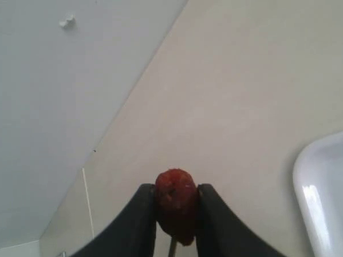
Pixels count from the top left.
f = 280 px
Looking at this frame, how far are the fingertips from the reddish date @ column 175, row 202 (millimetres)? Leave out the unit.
16

